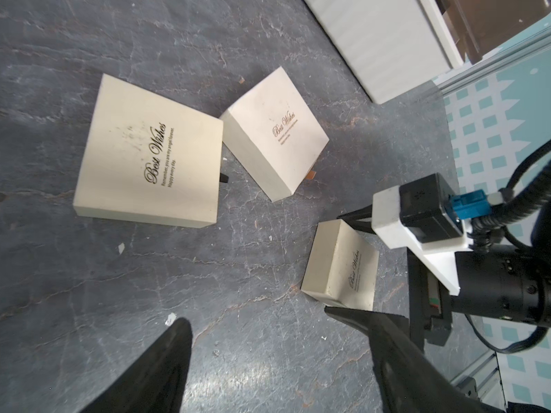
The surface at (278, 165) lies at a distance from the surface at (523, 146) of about 774 millimeters.
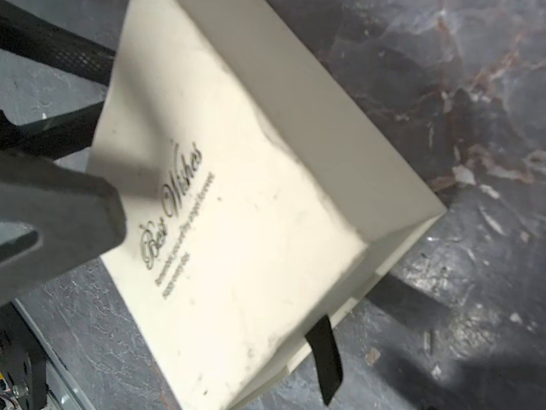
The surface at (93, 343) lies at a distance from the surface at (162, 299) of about 168 millimeters.
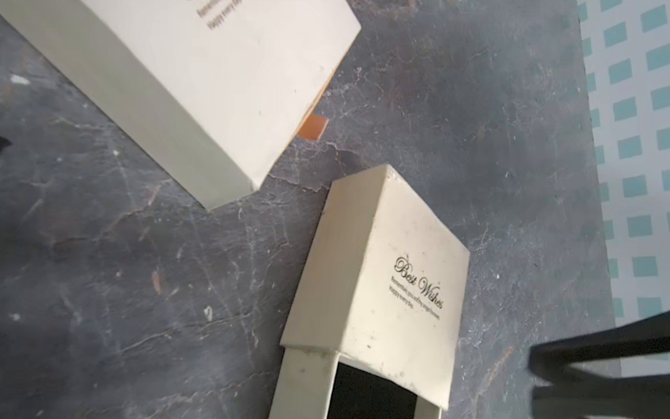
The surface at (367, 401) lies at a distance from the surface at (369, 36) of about 189 millimeters.
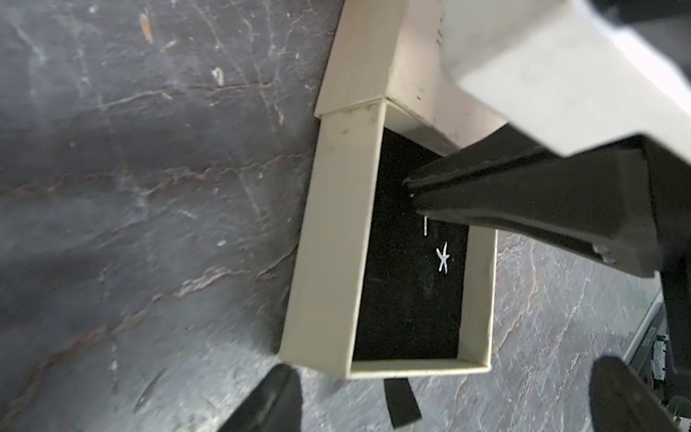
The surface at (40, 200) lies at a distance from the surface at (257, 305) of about 60 millimeters.
